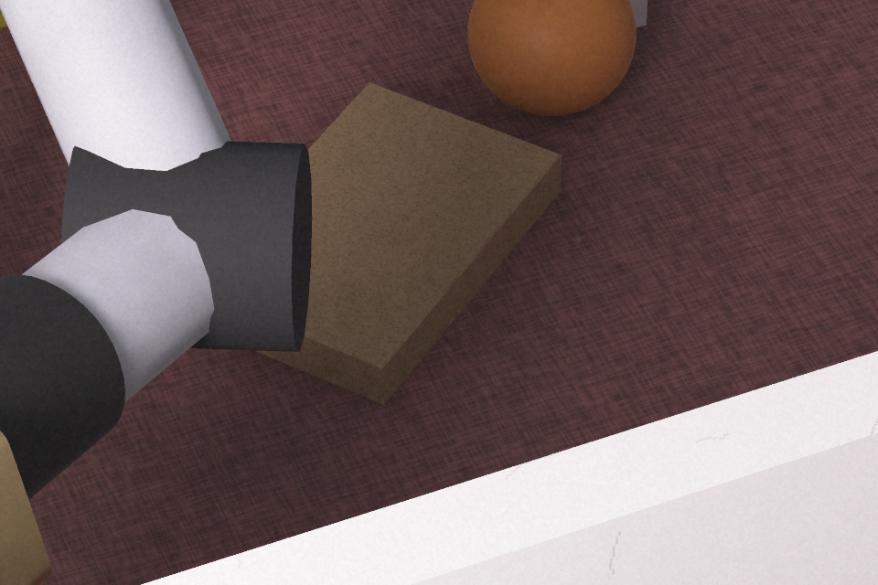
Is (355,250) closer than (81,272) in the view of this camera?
No

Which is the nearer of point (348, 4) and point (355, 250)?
point (355, 250)

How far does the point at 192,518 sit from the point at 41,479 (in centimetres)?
32.1

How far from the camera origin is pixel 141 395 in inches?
52.41

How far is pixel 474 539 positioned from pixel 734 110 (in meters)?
0.820

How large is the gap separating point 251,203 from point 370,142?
38.4 centimetres

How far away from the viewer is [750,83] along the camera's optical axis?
1.460 metres

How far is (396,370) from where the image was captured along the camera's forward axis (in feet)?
4.342

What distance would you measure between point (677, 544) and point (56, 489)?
0.663m

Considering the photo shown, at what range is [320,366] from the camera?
133.0 cm

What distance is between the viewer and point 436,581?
0.640m

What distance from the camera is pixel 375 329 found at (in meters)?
1.325

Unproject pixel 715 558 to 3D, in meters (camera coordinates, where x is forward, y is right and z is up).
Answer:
(0.670, 0.055, -0.052)

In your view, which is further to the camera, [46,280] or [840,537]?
[46,280]

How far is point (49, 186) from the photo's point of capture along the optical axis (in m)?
1.419

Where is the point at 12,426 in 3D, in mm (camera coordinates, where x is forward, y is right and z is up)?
(948, -119, -37)

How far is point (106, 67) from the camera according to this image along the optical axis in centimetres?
103.3

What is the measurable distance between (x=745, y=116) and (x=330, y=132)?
0.588 feet

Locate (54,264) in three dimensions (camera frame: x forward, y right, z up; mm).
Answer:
(999, -113, 8)

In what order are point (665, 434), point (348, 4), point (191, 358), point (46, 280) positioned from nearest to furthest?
point (665, 434), point (46, 280), point (191, 358), point (348, 4)

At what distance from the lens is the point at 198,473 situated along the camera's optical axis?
130.1 cm

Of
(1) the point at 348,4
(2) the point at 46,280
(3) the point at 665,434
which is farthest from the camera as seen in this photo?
(1) the point at 348,4

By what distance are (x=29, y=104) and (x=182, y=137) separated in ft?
1.428
